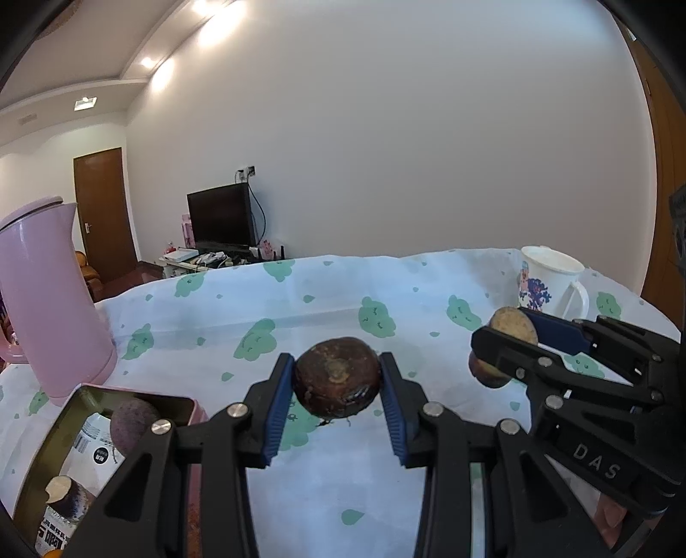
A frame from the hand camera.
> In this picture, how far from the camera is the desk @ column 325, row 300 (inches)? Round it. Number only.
13
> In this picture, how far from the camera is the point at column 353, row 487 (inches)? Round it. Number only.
5
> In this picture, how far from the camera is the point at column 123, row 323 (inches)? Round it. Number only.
11
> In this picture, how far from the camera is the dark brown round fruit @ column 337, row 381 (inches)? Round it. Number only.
4
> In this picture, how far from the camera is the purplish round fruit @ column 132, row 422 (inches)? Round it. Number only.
5
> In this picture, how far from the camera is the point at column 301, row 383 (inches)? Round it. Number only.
4
